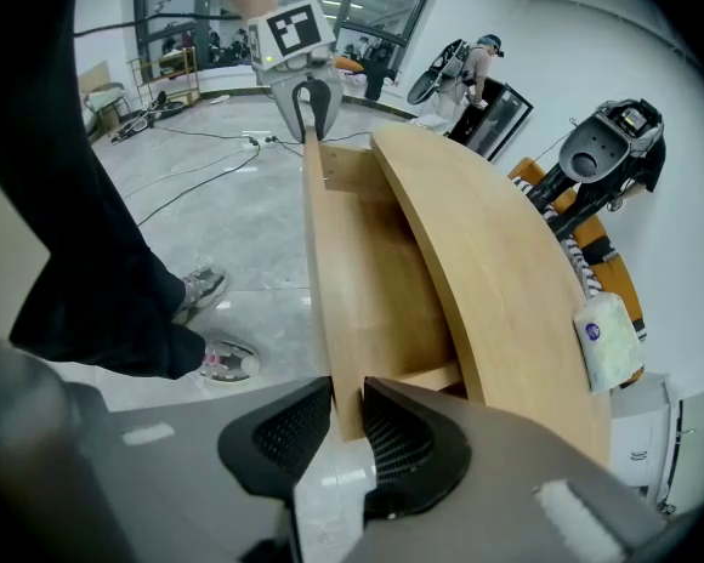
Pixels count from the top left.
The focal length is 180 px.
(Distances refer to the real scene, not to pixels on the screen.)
**Question:** Based on this photo, what's the distance between point (232, 384) and point (443, 351)? Round it. Spell it out.
**Answer:** forty-nine centimetres

**Question:** In this picture, how far from the camera is point (443, 351)? Round it. Spell it out.
**Answer:** nineteen centimetres

**Question:** Which is farther from the spot the photo was taken from, point (398, 289) or point (228, 371)?
**Answer:** point (228, 371)

**Question:** Checking: how far is point (482, 294) from my camera right now? Round it. Spell it out.
**Answer:** thirteen centimetres

**Question:** What's the distance to point (232, 384) from the camera position? Round it. Spell it out.
**Answer:** thirty-eight centimetres

